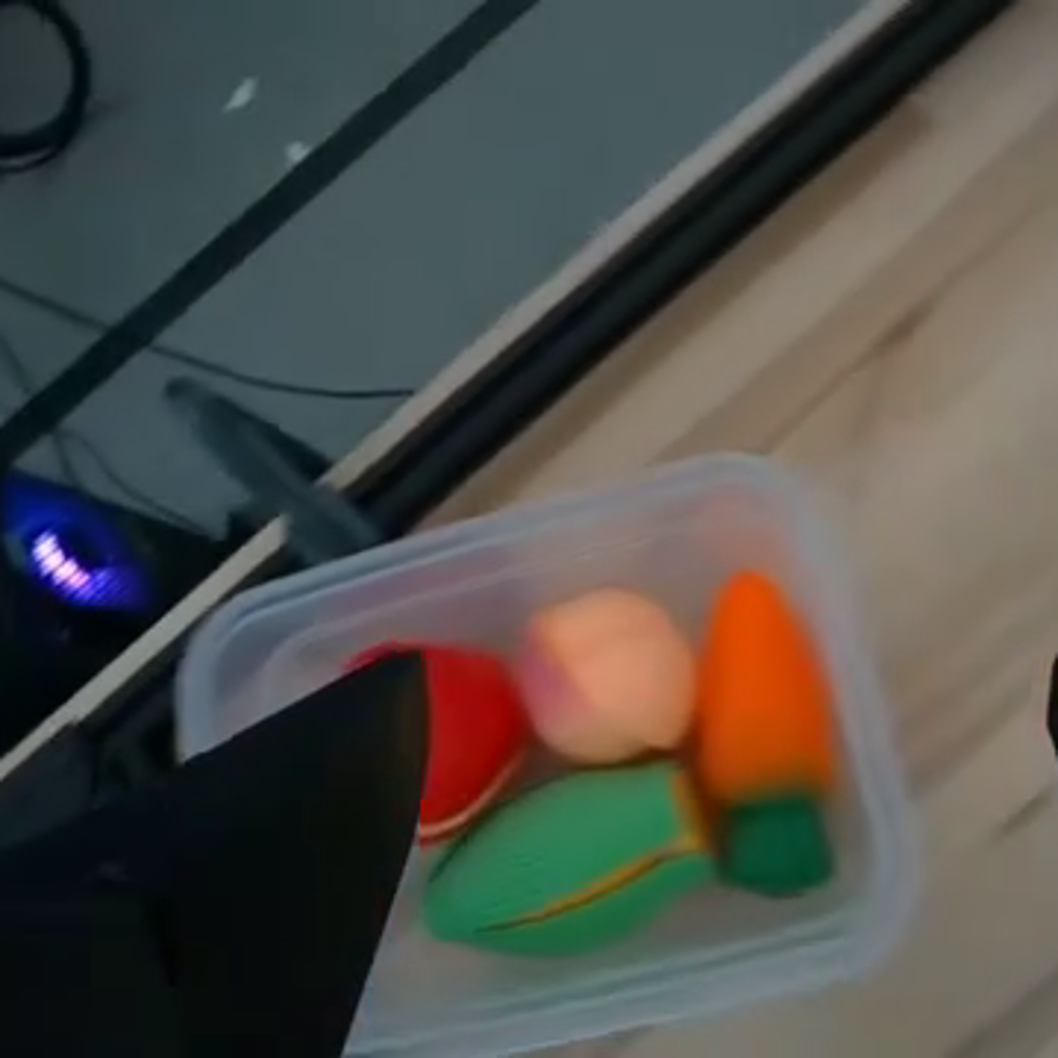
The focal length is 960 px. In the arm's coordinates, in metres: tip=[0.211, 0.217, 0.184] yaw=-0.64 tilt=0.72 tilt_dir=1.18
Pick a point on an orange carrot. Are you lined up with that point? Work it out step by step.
Orange carrot: at (762, 706)
Going straight down, the gripper lands at: (830, 806)
Error right in the picture ~ -0.017 m
Error up in the picture ~ 0.027 m
Picture right, in the arm's axes = (cos(yaw), sin(yaw)) = (cos(-0.64), sin(-0.64)) = (0.802, -0.597)
Picture up, in the arm's axes = (-sin(yaw), cos(yaw)) = (0.597, 0.802)
Move = error right * picture right + error up * picture up = -0.017 * (0.802, -0.597) + 0.027 * (0.597, 0.802) = (0.002, 0.032) m
Target = tip + move = (0.211, 0.217) + (0.002, 0.032) = (0.213, 0.249) m
Length of the move = sqrt(0.002**2 + 0.032**2) = 0.032 m
Lined up (within 0.02 m)? 0.032 >= 0.02, so no
